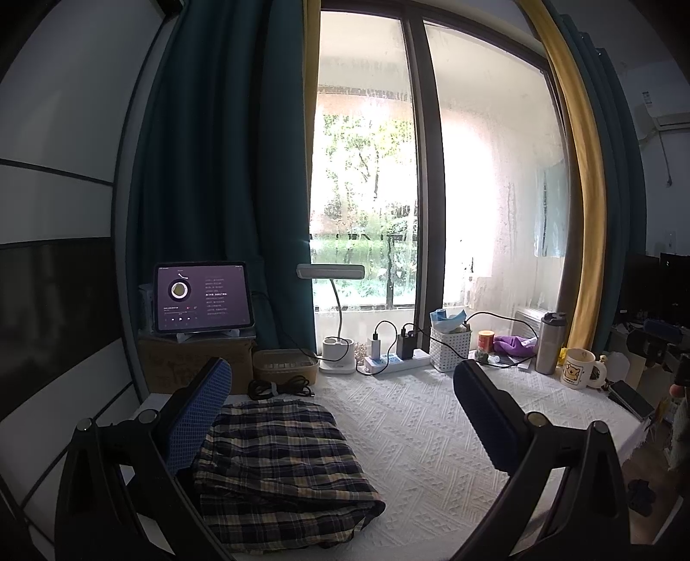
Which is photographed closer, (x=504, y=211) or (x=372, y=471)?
(x=372, y=471)

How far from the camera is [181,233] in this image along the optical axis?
1.895ft

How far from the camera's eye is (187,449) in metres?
0.064

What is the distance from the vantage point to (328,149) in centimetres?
70.2

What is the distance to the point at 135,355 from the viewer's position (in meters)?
0.483

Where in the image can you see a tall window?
(370,172)

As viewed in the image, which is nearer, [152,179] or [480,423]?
[480,423]

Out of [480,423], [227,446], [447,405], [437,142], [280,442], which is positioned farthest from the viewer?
[437,142]

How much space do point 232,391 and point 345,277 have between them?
365 millimetres

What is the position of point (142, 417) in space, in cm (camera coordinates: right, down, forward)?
(-6.6, 4.4, 6.0)

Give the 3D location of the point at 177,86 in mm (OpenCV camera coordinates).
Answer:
(-445, -530, 451)

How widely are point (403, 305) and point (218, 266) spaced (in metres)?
0.549

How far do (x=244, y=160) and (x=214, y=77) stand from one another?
11.12 inches

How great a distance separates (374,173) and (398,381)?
587 mm

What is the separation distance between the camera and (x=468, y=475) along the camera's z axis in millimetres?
299

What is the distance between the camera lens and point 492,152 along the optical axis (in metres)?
0.721

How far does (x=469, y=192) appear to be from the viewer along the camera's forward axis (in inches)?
28.95

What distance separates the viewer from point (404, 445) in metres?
0.396
